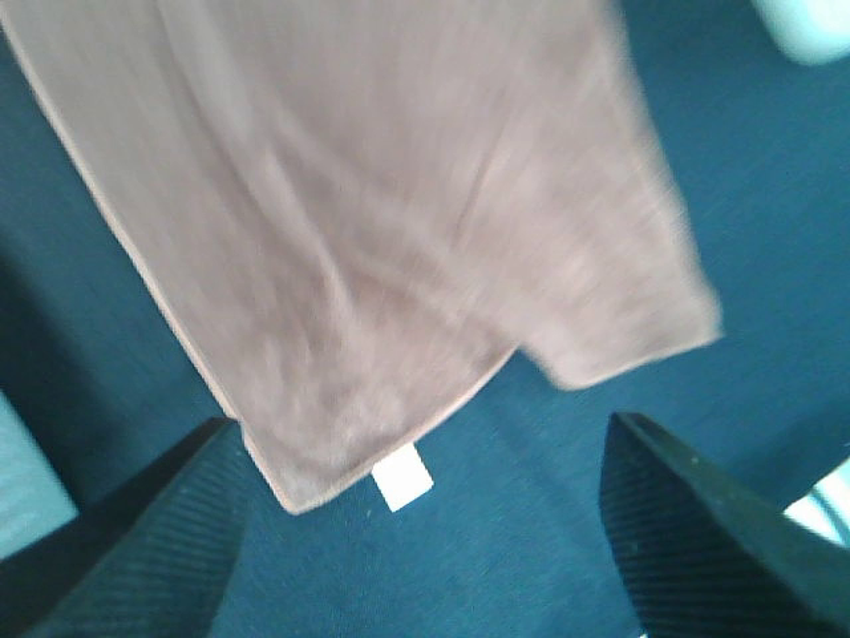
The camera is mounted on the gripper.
The lateral offset of the towel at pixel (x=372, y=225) from the gripper fingertips is 2.8 cm to the left.
In the tool frame, the tag is offset from the fingertips by 0.9 cm to the left, 18.2 cm down and 23.9 cm forward.
Along the tool axis, the towel sits beyond the tool tip by 30.3 cm.
